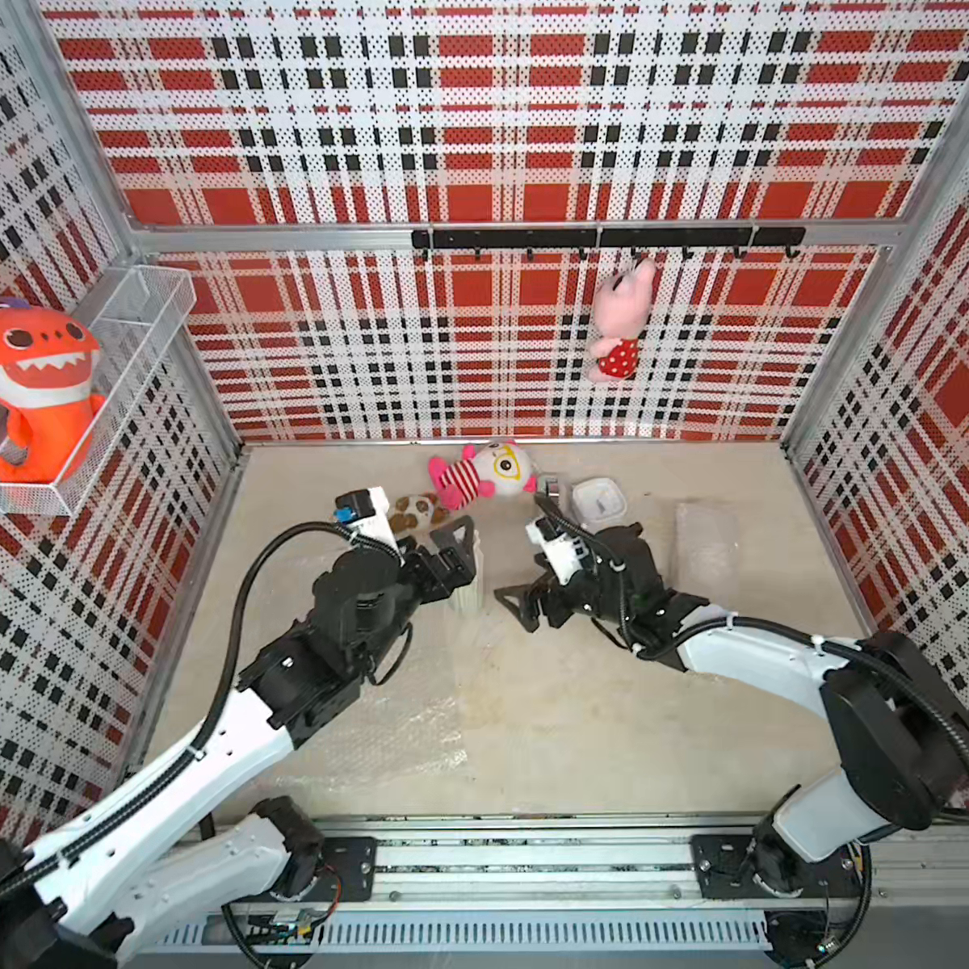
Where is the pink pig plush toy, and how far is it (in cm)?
(622, 304), 92.6 cm
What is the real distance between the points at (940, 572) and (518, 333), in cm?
77.0
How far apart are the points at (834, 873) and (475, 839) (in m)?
0.452
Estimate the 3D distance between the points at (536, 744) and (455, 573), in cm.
36.7
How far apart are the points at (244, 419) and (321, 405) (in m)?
0.171
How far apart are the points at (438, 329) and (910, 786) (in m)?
0.922
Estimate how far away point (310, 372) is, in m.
1.151
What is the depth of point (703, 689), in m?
0.914
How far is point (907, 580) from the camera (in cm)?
94.3
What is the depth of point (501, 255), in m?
0.969
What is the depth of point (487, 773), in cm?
83.0
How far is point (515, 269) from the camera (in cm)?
98.5
